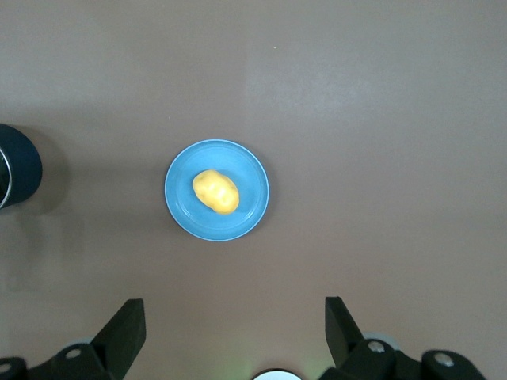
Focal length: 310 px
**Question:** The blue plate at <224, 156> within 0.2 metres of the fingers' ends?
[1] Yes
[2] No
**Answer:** 2

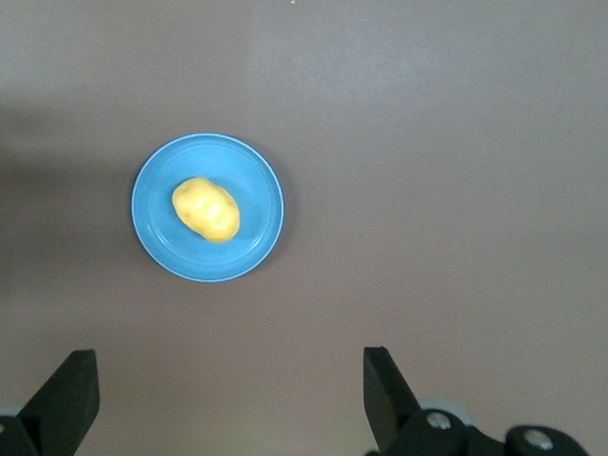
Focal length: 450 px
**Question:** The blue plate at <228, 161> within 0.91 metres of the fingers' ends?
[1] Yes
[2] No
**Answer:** 1

